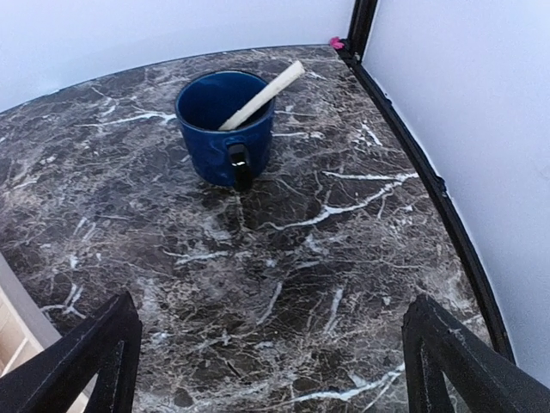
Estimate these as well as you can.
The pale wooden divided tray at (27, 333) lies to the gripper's left.
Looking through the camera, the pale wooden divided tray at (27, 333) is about 16 cm away.
